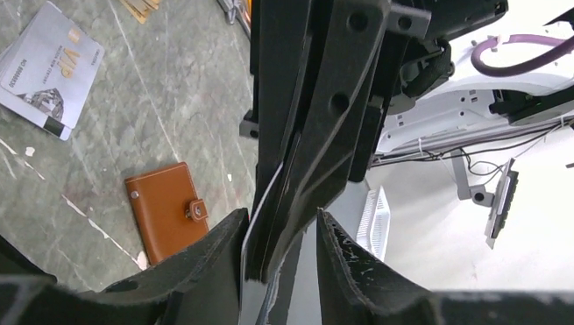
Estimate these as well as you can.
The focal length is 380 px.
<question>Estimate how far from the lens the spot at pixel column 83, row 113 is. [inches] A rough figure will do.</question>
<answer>about 13 in</answer>
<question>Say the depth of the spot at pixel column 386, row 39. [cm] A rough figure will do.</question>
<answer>about 18 cm</answer>
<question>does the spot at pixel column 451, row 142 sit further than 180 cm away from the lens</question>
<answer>no</answer>
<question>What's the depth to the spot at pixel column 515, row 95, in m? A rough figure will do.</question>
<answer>about 0.45 m</answer>
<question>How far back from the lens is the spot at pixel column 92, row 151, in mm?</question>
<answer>about 317 mm</answer>
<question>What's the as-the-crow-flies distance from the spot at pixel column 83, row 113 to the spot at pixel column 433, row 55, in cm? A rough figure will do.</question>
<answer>about 28 cm</answer>
